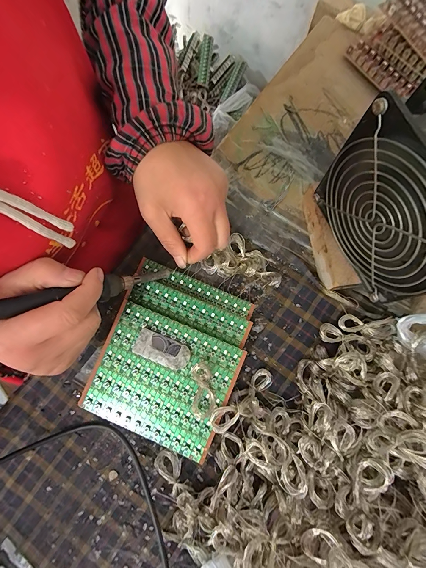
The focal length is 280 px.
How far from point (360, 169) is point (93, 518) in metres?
0.38

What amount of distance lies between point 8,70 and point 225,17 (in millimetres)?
615

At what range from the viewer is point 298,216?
30.9cm

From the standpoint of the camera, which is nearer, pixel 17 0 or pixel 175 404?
pixel 17 0

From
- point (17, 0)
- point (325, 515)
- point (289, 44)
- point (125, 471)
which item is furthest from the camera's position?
point (289, 44)

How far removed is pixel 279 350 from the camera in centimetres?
28.4

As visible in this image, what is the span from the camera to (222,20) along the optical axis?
0.58m

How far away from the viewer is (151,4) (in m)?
0.26

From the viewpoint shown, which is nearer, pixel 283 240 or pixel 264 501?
pixel 264 501

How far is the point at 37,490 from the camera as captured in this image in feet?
0.87

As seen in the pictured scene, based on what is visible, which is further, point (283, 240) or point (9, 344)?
point (283, 240)

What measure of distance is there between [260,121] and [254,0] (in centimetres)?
37.6

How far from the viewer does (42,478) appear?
0.27 meters

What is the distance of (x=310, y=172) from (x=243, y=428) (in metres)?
0.29

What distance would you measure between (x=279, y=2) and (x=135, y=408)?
2.238 ft

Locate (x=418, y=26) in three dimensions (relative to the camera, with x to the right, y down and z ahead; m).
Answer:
(0.215, -0.270, 0.290)

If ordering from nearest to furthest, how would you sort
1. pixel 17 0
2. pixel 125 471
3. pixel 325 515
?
pixel 17 0, pixel 325 515, pixel 125 471

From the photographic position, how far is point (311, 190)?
0.28 metres

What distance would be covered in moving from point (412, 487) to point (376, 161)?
25.2 cm

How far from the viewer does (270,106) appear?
0.34 meters

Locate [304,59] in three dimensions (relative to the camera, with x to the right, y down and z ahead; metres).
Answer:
(0.116, -0.284, 0.350)

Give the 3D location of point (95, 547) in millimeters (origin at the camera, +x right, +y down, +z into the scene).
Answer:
(-109, 245, 256)

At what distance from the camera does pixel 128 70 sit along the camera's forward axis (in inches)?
9.25
